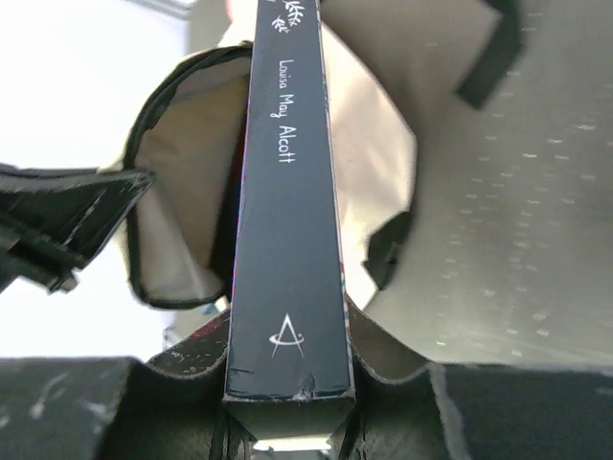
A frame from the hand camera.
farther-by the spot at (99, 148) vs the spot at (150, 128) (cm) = 46.1
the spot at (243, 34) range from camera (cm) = 47.3
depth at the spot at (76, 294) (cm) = 74.4
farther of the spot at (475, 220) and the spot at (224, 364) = spot at (475, 220)
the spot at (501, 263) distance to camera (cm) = 25.2
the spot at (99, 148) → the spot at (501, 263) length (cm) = 78.1
